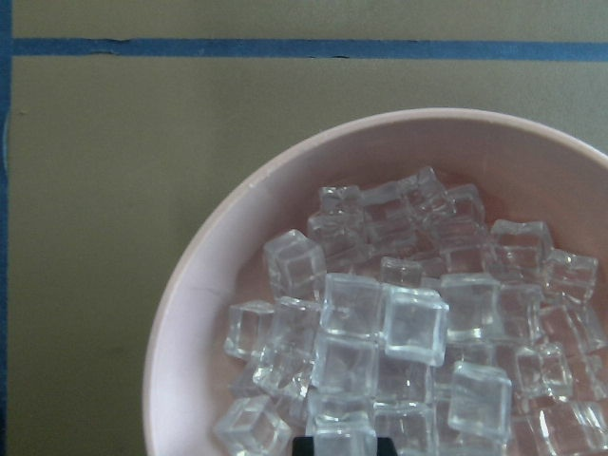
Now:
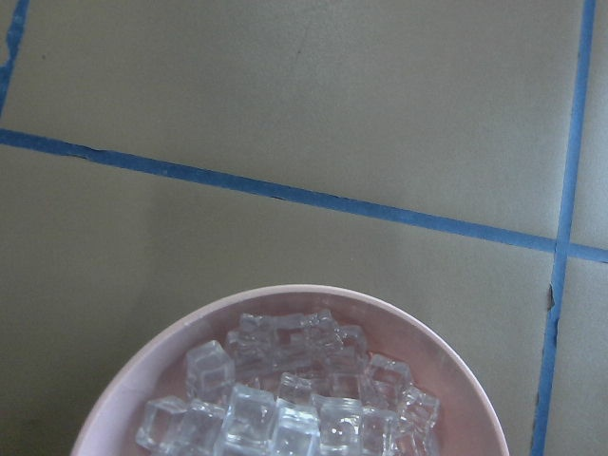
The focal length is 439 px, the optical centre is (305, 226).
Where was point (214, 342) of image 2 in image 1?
[293, 232]
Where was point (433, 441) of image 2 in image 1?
[592, 315]
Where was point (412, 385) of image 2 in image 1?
[554, 249]
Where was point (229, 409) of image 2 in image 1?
[325, 303]
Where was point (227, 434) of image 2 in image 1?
[328, 329]
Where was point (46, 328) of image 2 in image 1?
[110, 250]
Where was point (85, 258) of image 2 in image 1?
[135, 168]
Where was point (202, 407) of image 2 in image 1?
[293, 302]
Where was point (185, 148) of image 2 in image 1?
[220, 18]
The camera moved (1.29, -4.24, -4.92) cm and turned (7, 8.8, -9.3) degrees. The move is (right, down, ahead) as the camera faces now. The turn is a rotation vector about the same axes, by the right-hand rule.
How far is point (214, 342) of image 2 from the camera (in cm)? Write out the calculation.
In image 1: (293, 232)
Lens distortion: small
Without the rotation = (293, 232) rotated by (-7, -8.8, 9.3) degrees = (219, 279)
Parallax in y = 279 - 342 = -63 px
Pixels from centre = 279 - 226 = 53 px
Depth = (focal length * move down - pixels from centre * move ahead) / parallax = (439 * (-4.24) - 53 * (-4.92)) / (-63) = (-1861.36 - (-260.76)) / (-63) = -1600.6 / (-63) = 25.4 cm
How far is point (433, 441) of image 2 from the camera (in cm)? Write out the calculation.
In image 1: (592, 315)
Lens distortion: small
Without the rotation = (592, 315) rotated by (-7, -8.8, 9.3) degrees = (492, 401)
Parallax in x = 492 - 433 = 59 px
Pixels from centre = 492 - 305 = 187 px
Depth = (focal length * move right - pixels from centre * move ahead) / parallax = (439 * 1.29 - 187 * (-4.92)) / 59 = (566.31 - (-920.04)) / 59 = 1486.35 / 59 = 25.2 cm
